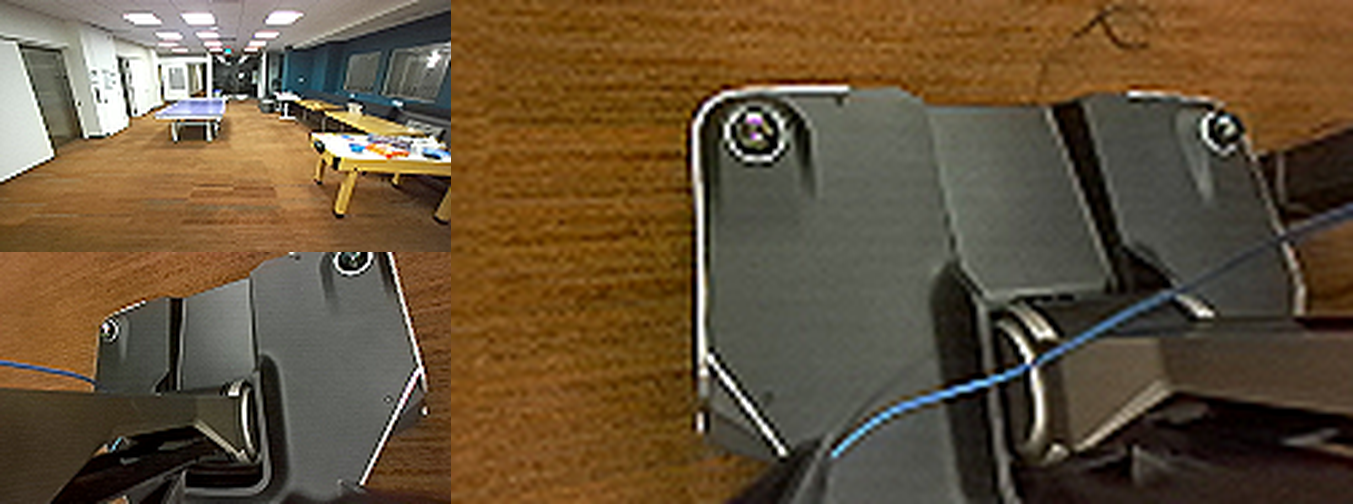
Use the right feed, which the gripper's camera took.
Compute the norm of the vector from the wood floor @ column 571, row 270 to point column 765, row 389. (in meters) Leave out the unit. 0.426
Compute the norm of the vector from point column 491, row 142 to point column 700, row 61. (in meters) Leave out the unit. 0.287
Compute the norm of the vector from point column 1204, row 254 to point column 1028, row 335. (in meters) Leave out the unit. 0.320
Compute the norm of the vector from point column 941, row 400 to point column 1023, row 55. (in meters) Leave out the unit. 0.681
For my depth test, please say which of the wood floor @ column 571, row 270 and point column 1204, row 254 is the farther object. wood floor @ column 571, row 270
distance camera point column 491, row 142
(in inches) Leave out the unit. 24.4
